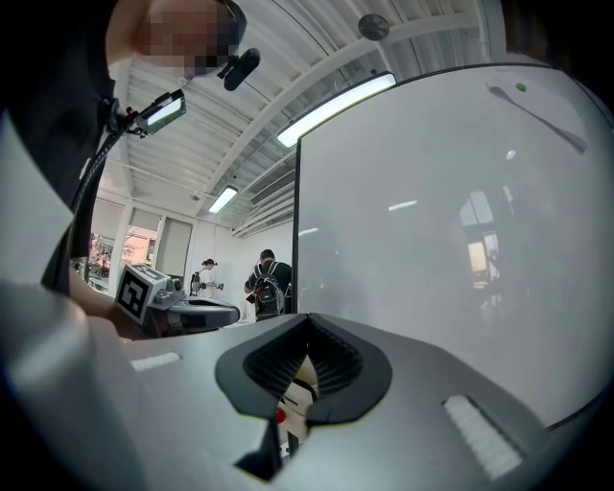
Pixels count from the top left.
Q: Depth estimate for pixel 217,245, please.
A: About 379.6 centimeters.
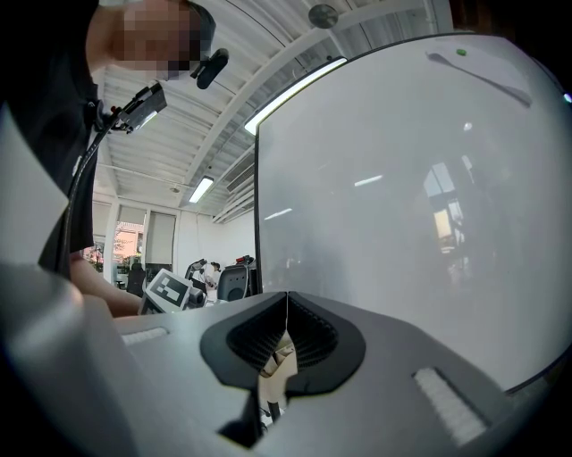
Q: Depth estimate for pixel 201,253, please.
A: About 365.6 centimeters.
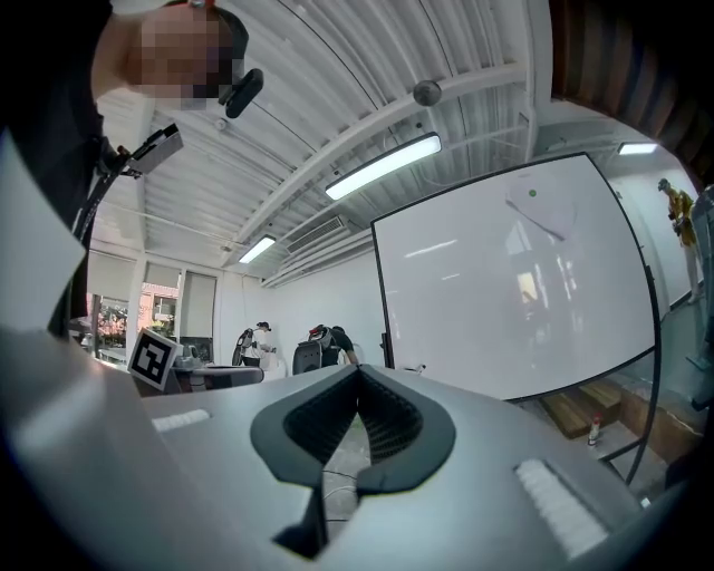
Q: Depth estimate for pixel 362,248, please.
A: About 294.6 centimeters.
